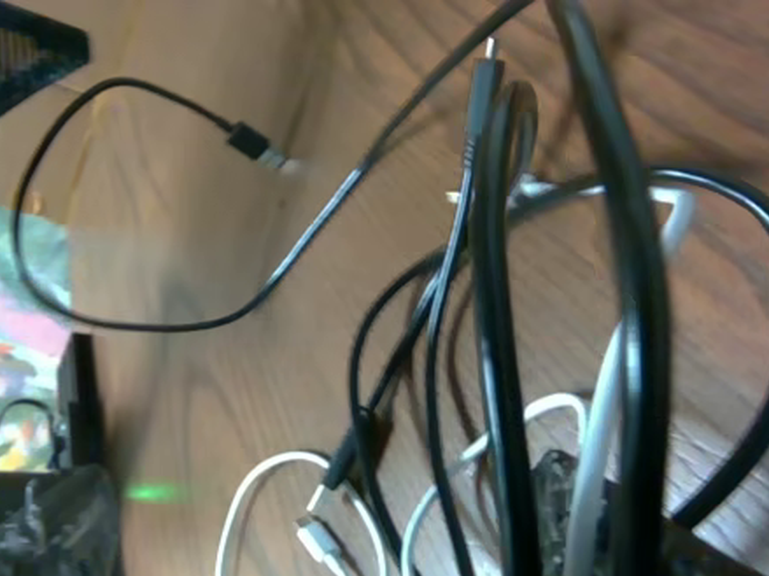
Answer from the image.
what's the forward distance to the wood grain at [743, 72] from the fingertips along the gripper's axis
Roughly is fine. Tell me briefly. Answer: 8 cm in the pointing direction.
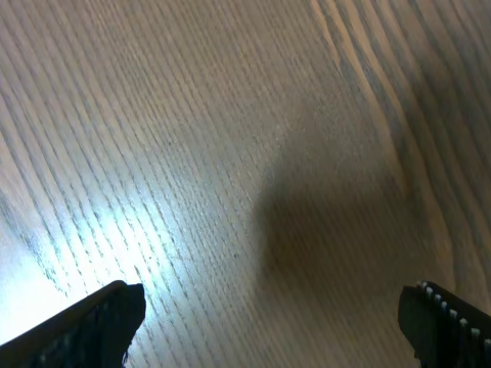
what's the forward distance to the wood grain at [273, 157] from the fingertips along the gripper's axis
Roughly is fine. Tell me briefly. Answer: 10 cm in the pointing direction.
